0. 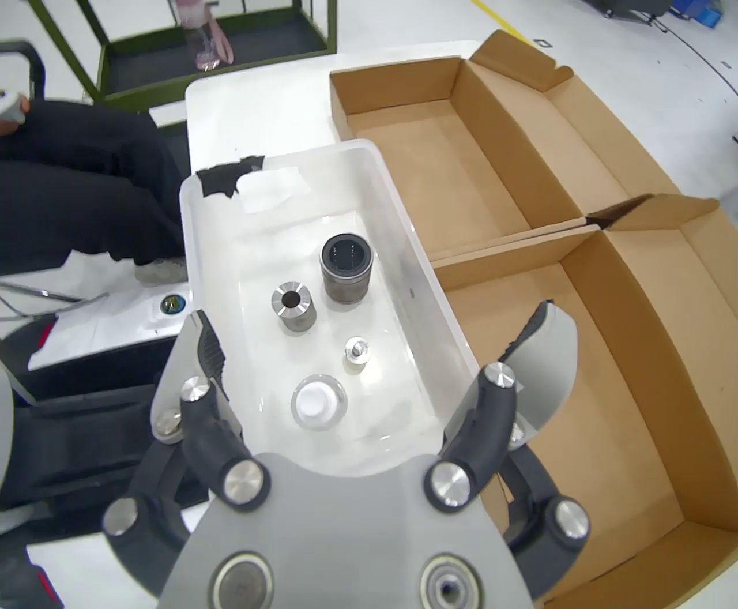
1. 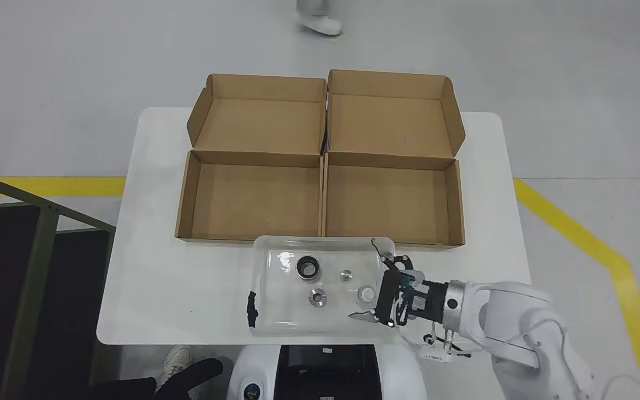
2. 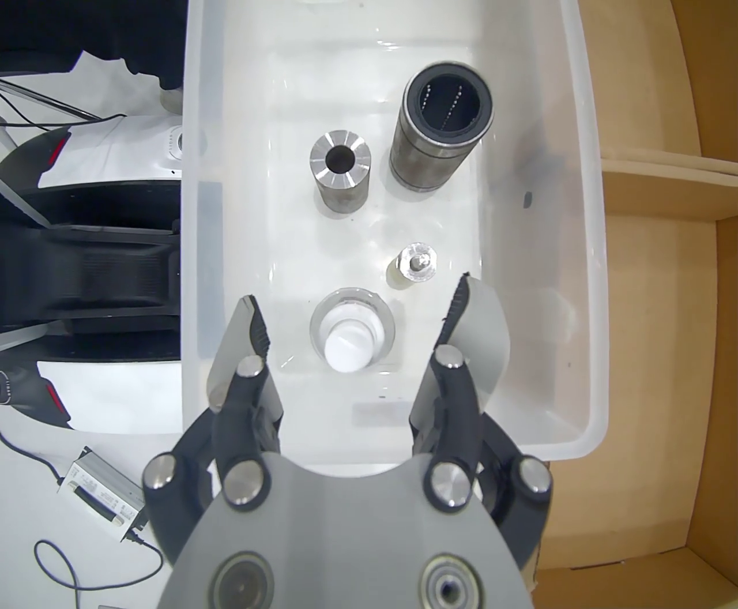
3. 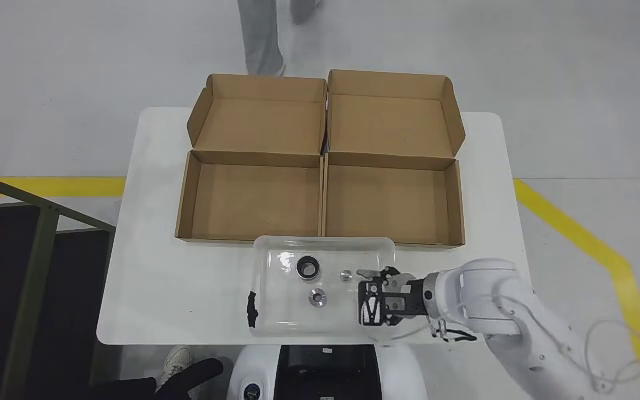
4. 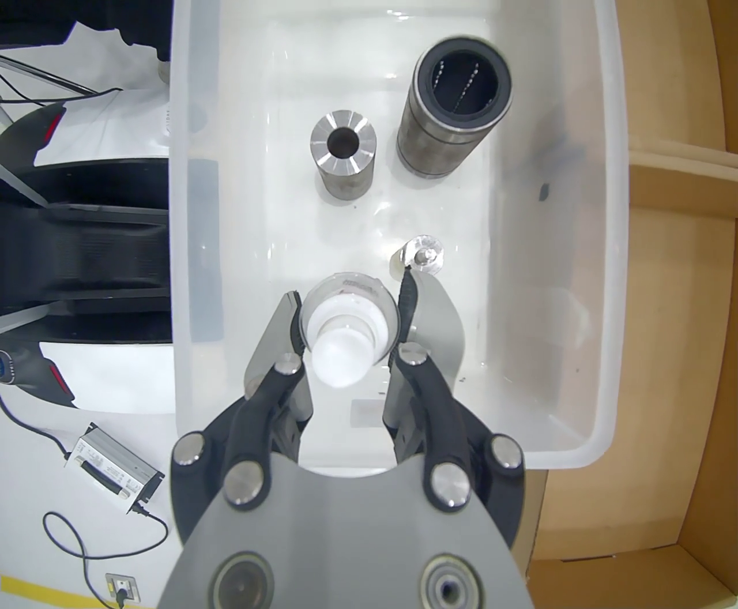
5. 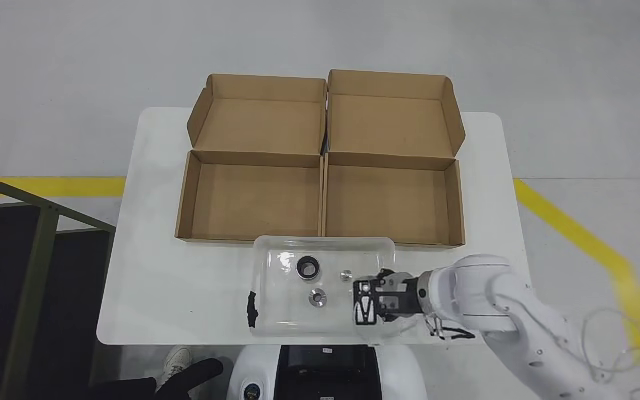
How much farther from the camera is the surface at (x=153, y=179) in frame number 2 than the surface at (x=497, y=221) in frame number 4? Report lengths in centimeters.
24.3 centimeters.

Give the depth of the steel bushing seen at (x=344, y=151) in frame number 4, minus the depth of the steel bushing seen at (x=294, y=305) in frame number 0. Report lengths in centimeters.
-11.2 centimeters.

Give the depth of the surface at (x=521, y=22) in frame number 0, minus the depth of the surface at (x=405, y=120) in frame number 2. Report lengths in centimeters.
164.8 centimeters.

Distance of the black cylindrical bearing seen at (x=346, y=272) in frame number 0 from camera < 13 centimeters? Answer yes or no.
No.

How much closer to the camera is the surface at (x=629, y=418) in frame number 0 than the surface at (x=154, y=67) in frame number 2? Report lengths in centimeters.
16.3 centimeters.

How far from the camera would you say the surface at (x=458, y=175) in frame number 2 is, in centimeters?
Roughly 21.7 centimeters.

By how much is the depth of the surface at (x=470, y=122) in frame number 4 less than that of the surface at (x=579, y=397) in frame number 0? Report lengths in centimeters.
14.6 centimeters.

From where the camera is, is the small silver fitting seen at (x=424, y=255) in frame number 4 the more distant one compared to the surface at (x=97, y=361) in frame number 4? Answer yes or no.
No.

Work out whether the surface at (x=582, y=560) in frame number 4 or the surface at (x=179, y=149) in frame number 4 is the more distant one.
The surface at (x=582, y=560) in frame number 4.

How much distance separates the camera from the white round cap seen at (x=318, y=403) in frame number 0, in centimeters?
Roughly 16.2 centimeters.

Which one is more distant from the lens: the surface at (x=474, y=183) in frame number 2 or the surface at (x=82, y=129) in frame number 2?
The surface at (x=82, y=129) in frame number 2.

